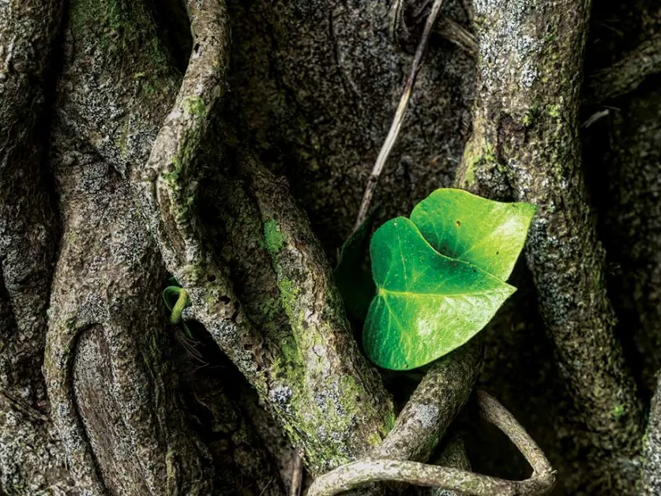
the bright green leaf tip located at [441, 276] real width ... 6 cm
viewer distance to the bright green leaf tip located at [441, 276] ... 36 cm
